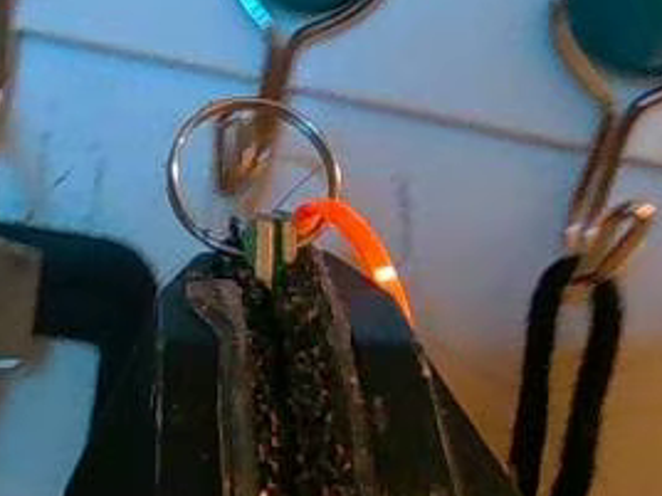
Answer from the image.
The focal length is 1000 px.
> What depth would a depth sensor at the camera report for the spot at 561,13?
Somewhere near 12.2 centimetres.
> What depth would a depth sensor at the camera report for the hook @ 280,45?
That's 12.6 centimetres.
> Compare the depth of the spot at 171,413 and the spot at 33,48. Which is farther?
The spot at 33,48 is the more distant one.
